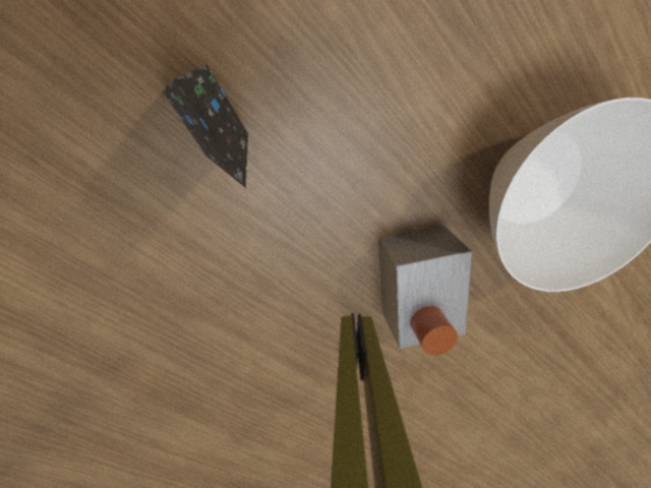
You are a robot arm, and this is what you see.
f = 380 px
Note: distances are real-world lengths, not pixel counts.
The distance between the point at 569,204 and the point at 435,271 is 117 millimetres.
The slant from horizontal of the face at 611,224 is 63°.
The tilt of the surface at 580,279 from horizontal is 74°.
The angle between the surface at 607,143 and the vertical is 31°.
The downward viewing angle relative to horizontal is 61°.
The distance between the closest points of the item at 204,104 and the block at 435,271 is 112 millimetres.
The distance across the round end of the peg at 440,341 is 24 millimetres.
